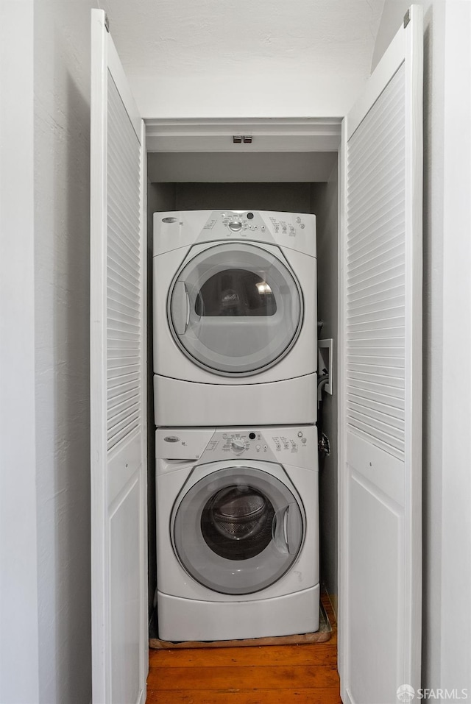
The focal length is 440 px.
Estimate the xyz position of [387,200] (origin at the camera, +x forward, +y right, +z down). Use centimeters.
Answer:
(116, 40, -40)

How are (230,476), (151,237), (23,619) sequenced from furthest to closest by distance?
(151,237) > (230,476) > (23,619)

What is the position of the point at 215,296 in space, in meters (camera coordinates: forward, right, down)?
(1.78, -0.08, -0.23)

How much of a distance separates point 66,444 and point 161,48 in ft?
4.33

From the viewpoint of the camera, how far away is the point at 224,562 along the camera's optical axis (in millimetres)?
1798

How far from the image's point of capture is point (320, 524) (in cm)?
229

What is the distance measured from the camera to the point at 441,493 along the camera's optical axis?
1002 millimetres

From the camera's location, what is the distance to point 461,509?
92 cm

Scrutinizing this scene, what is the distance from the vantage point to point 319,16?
4.74ft

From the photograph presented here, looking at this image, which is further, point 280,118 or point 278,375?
point 278,375

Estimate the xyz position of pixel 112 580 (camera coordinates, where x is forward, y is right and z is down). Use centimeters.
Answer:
(110, -30, 57)

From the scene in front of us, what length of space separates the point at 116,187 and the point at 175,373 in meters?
0.81

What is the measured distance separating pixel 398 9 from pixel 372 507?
4.78ft

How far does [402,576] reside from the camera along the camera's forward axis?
1058mm

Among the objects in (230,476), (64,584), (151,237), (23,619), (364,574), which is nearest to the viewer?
(23,619)

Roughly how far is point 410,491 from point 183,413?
0.98m

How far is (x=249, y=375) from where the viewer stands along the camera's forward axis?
178cm

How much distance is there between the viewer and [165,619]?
1797 millimetres

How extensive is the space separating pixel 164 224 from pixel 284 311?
1.96ft

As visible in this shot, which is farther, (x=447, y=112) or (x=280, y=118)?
(x=280, y=118)

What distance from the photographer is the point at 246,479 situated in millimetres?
1792

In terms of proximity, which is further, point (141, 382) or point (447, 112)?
point (141, 382)

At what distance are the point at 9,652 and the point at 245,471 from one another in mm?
1043
